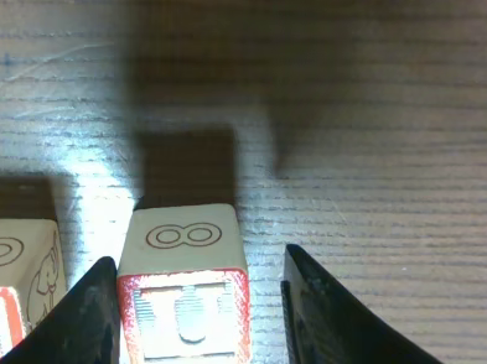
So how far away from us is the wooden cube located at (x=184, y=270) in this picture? 4 inches
